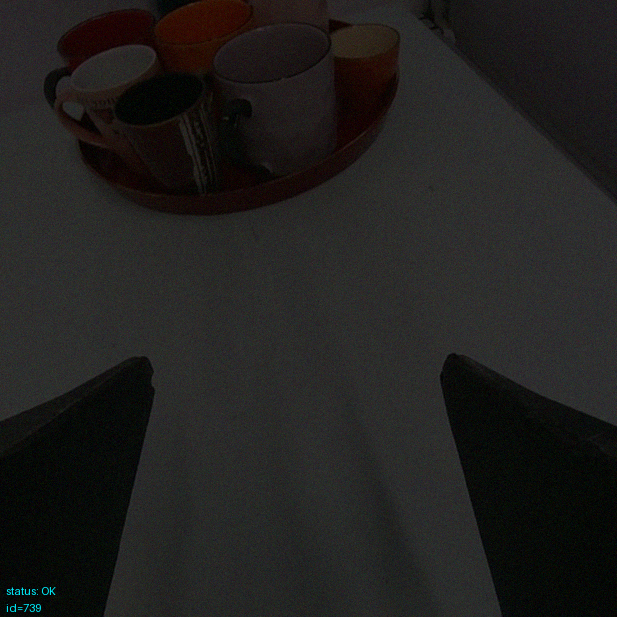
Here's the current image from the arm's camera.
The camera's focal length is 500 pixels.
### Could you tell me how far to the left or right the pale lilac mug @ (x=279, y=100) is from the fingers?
7 millimetres to the left, more or less.

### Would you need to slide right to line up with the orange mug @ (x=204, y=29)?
No.

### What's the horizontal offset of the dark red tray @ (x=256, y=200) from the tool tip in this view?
Estimate: 25 millimetres to the left.

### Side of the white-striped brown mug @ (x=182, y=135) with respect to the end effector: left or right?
It's left for the white-striped brown mug @ (x=182, y=135).

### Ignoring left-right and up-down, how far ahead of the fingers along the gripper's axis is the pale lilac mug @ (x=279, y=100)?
Close to 251 millimetres.

